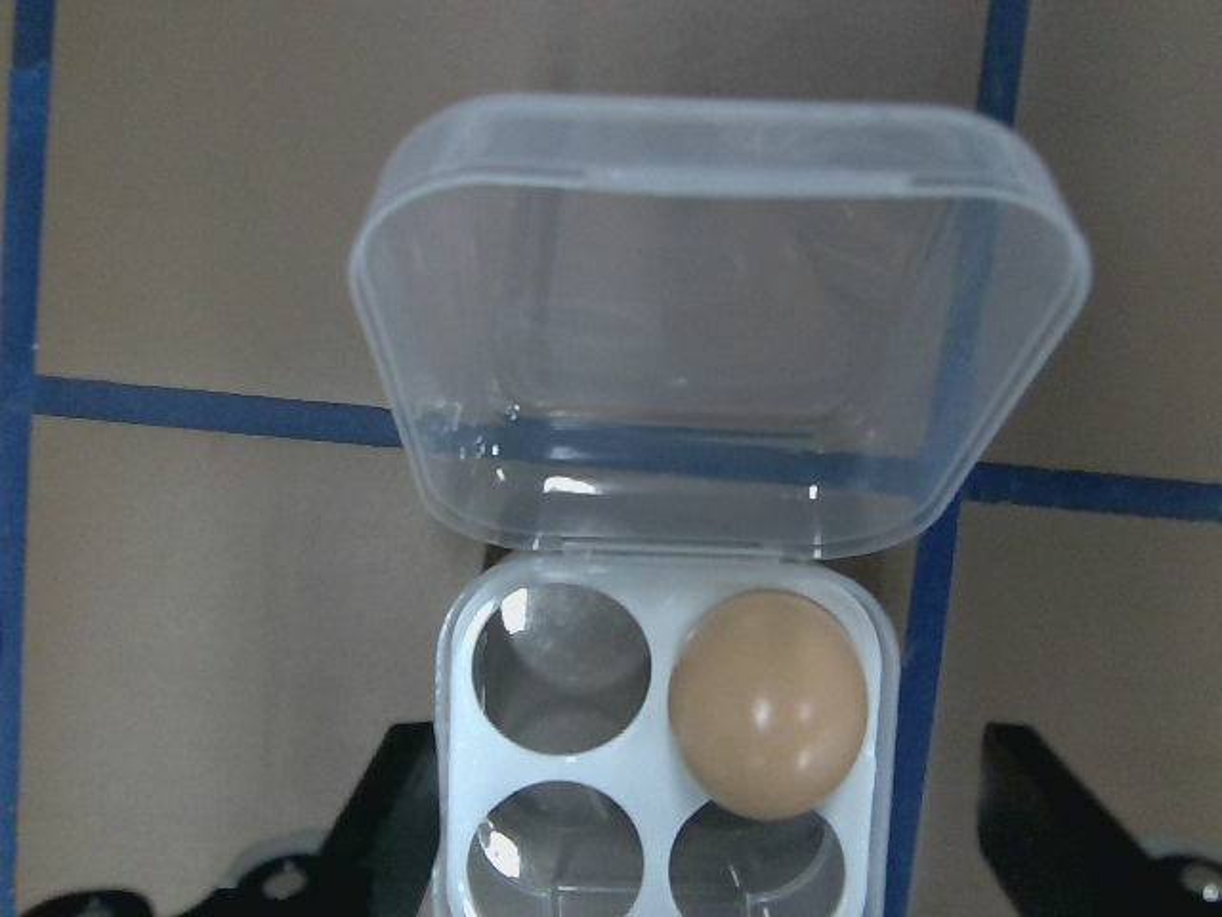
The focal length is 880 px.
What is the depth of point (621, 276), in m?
0.218
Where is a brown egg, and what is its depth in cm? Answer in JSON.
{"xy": [770, 702], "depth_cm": 17.0}
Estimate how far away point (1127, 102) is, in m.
0.215
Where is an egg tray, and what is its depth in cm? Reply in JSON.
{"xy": [569, 830], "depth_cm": 21.5}
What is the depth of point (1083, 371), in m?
0.222
